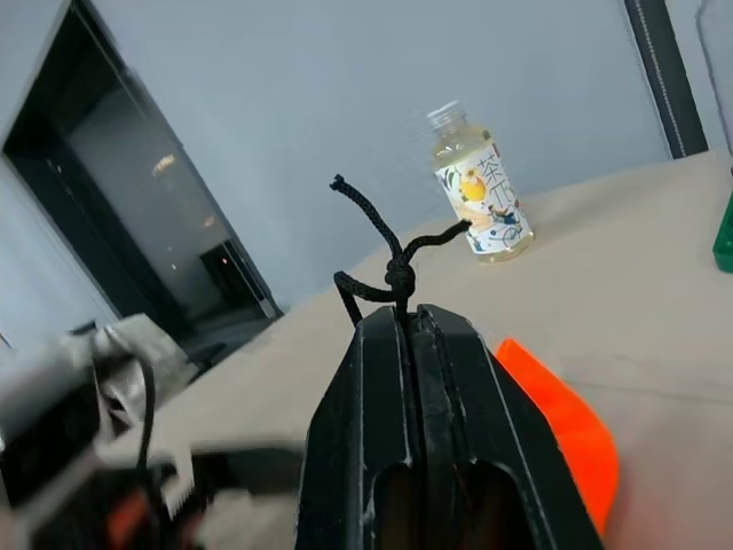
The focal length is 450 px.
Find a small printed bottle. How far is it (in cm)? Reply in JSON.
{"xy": [466, 160], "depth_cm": 45.6}
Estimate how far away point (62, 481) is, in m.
0.171
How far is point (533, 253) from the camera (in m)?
0.464
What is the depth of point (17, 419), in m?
0.157
